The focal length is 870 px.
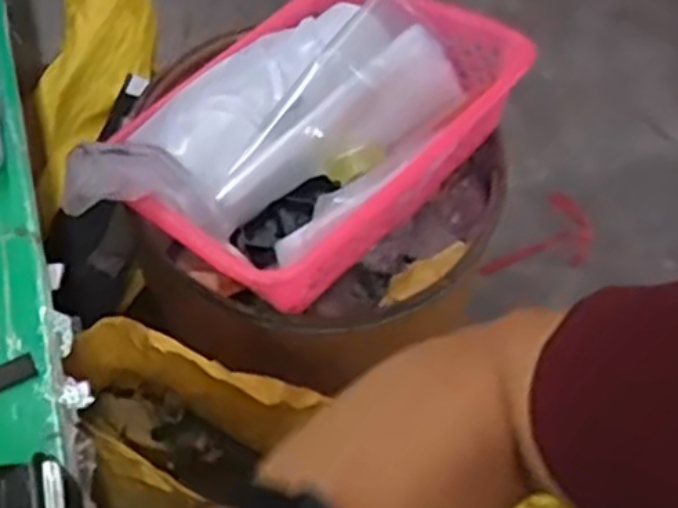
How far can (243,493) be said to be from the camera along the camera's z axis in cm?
89.6

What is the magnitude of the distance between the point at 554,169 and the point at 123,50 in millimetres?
686

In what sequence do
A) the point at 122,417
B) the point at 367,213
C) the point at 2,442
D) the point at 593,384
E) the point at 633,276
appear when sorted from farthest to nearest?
the point at 633,276 → the point at 122,417 → the point at 367,213 → the point at 2,442 → the point at 593,384

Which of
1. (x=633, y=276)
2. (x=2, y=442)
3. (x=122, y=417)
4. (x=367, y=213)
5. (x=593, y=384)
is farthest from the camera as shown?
(x=633, y=276)

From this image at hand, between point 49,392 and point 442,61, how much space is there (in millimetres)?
487

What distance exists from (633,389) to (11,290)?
38.2 centimetres

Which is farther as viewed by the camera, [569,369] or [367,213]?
[367,213]

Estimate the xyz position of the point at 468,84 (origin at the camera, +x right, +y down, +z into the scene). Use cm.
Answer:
(11.9, -15.8, 82.2)

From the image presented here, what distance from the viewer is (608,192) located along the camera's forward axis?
4.508 ft

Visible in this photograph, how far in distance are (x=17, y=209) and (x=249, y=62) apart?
0.967 feet

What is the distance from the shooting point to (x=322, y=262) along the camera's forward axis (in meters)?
0.693

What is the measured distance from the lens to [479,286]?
1340 mm

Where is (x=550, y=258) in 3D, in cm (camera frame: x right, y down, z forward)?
(29.5, 0.5, 127.1)

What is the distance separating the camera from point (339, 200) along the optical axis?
69.0 cm

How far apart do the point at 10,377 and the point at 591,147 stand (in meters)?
1.080

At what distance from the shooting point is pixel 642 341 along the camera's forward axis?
0.310m

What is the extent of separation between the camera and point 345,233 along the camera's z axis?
0.696m

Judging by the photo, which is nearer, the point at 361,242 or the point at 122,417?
the point at 361,242

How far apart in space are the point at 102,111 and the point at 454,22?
0.450m

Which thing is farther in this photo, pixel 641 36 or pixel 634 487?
pixel 641 36

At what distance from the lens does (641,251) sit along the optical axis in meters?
1.363

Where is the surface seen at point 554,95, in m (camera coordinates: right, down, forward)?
(0.340, -0.254, 1.424)

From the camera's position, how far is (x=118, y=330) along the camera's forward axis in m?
0.708
